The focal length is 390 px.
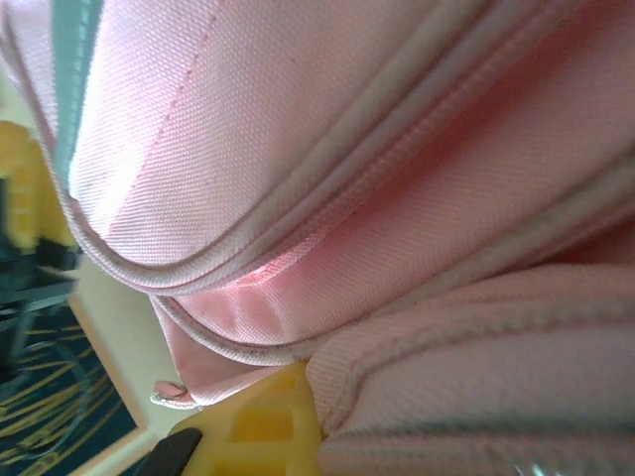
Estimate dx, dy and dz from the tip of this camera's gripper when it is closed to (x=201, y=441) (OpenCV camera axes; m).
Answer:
(-0.020, -0.004, -0.033)

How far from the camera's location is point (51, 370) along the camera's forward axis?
0.621 metres

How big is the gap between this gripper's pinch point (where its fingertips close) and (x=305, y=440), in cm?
3.4

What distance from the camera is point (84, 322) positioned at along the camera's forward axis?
0.667 meters

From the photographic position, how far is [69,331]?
2.145ft

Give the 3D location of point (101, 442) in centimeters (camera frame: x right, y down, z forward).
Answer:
(-34.0, 31.7, 61.3)

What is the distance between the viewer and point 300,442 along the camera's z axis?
5.9 cm

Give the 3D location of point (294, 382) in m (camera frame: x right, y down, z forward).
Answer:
(-0.005, 0.029, 0.080)

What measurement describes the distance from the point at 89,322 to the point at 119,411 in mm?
157

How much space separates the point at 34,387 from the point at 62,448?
10.3cm

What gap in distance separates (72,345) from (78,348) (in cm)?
1.1

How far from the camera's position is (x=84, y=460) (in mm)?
595

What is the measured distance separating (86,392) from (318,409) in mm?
708

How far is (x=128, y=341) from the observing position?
0.683 metres

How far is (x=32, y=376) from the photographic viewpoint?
0.607m

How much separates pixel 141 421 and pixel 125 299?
0.692ft

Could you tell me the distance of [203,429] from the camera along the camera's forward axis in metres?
0.063

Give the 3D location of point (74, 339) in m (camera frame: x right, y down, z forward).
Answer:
(-0.407, 0.164, 0.652)

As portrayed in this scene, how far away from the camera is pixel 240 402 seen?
0.236 ft

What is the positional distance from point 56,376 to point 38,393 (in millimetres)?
31
